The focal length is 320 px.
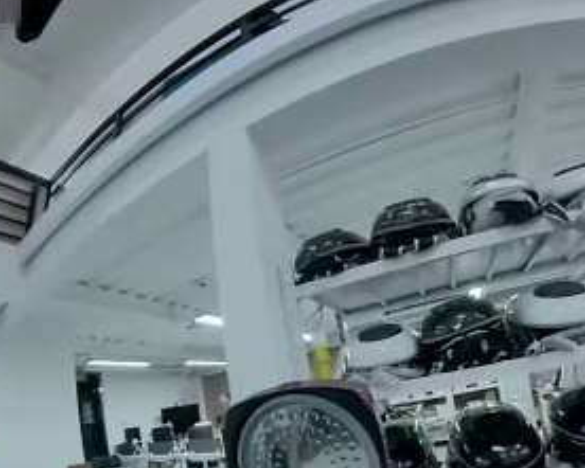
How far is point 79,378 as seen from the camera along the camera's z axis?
501.1cm

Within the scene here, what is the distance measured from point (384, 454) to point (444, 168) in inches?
96.05

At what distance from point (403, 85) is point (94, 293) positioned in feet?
11.032

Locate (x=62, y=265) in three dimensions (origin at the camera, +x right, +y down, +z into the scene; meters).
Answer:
(-1.793, 0.132, 2.300)

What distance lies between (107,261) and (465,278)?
283.5cm

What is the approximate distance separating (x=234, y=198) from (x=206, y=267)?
2.144 m

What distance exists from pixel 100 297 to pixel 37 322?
55.31 inches

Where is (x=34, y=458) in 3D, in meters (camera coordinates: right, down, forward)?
(-3.265, 2.368, 2.695)

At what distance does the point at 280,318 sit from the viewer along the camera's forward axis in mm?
1188

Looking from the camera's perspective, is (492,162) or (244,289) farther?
(492,162)

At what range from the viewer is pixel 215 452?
4.420 m

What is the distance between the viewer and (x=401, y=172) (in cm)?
243.5

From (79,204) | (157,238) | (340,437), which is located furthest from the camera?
(157,238)

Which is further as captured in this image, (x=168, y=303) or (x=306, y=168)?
(x=168, y=303)

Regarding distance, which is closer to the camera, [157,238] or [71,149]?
[157,238]

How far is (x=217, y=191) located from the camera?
4.839 feet

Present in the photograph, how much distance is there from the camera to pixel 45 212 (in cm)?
235.9

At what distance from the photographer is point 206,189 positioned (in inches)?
75.66

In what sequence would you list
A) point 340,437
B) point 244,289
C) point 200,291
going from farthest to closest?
point 200,291 > point 244,289 > point 340,437

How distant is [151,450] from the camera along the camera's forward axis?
4739mm

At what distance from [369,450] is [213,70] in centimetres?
182.5

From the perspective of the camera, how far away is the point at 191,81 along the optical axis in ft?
5.764

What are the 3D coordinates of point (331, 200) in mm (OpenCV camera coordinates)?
(309, -277, 2654)
